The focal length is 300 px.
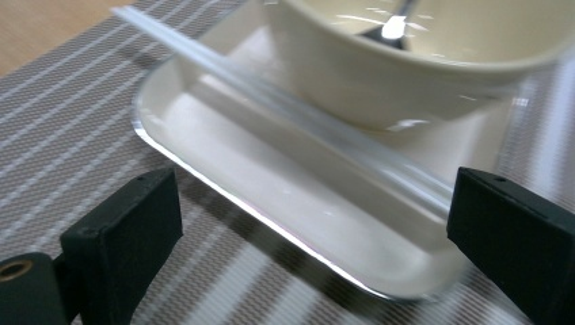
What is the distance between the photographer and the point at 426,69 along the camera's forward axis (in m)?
0.081

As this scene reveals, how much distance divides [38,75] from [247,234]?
139 millimetres

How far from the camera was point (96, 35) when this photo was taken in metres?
0.169

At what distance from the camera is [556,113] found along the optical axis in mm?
164

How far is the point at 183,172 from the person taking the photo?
5.12 inches

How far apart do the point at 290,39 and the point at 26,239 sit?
0.124 meters

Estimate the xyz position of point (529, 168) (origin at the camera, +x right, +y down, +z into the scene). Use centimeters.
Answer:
(12.0, 0.3, 14.4)

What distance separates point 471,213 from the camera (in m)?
0.081

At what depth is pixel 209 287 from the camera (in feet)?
0.354

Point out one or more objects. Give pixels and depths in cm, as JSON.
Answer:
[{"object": "white square plate", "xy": [224, 168], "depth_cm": 13.0}, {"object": "long white plastic stick", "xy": [285, 113], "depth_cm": 14.8}]

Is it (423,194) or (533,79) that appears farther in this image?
(533,79)

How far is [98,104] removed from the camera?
5.70 inches

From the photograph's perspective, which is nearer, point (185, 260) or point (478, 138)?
point (185, 260)

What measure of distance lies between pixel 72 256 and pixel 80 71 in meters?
0.137

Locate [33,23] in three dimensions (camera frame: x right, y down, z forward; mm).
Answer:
(-147, -80, 170)

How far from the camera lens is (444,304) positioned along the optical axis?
4.37 inches

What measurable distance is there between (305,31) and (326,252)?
0.263 feet

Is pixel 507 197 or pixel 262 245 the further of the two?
pixel 262 245
